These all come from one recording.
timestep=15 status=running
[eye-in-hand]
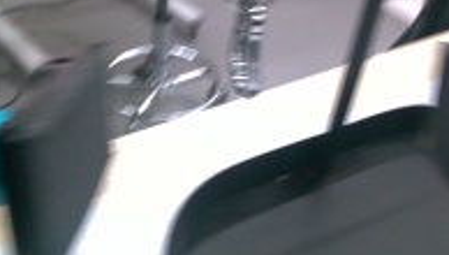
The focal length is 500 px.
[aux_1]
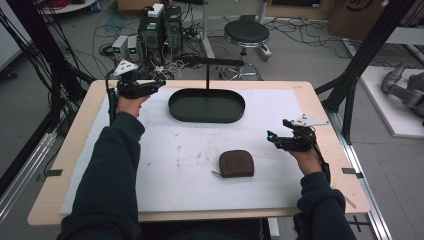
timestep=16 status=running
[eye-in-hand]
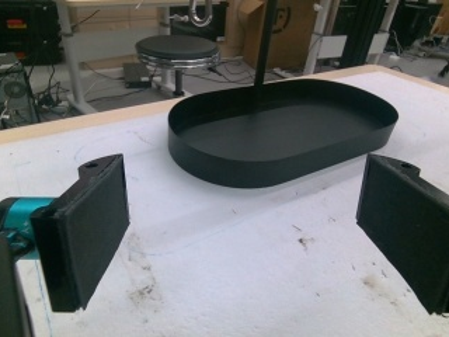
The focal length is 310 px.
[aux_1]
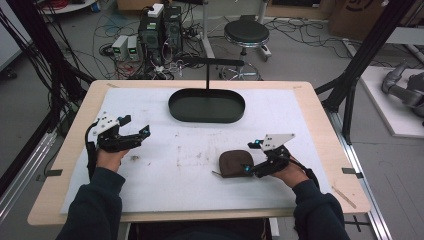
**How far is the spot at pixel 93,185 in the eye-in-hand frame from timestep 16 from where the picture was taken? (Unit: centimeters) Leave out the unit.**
8

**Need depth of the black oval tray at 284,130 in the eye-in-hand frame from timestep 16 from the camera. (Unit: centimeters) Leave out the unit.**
38

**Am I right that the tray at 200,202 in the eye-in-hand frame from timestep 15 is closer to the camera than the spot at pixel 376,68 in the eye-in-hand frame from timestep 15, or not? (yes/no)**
Yes

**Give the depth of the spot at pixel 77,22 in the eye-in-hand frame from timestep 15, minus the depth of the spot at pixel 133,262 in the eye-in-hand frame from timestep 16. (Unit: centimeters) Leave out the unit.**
155

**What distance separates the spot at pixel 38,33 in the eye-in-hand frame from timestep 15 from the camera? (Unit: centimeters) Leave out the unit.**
167

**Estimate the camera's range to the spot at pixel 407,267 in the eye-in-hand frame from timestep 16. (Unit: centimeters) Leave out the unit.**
8

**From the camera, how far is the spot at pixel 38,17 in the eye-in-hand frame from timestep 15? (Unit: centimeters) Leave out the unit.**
176

